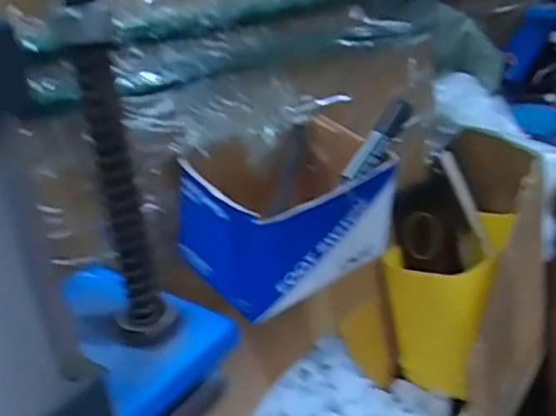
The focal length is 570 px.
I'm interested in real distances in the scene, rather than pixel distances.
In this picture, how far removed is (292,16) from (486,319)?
11.66 inches

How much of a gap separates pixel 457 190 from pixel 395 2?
0.633ft

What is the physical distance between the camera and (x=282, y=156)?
0.40 meters

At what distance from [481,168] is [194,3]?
1.236ft

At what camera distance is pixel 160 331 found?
0.30 meters

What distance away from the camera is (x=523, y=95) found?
1171mm

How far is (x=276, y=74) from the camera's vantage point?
1.319 feet

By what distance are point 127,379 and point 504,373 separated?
365mm

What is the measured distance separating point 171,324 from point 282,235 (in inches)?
3.03

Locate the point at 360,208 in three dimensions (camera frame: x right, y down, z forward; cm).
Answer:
(5.0, 0.0, 34.8)

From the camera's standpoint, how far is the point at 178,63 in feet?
1.12

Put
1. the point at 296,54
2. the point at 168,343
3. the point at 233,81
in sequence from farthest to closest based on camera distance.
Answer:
the point at 296,54 → the point at 233,81 → the point at 168,343

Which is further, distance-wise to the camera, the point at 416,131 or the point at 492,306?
the point at 416,131

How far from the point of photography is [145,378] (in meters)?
0.28

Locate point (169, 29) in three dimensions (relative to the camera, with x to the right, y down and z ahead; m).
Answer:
(-0.065, -0.107, 0.344)

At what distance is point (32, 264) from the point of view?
0.703 feet

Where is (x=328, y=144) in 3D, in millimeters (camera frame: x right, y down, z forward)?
(35, -45, 404)

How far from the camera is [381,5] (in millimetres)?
494

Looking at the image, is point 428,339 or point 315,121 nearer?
point 315,121

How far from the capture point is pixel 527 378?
0.52 metres

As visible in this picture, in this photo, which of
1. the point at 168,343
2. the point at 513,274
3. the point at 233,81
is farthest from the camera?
the point at 513,274

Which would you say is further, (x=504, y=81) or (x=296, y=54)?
(x=504, y=81)

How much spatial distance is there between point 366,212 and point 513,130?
75.1 cm
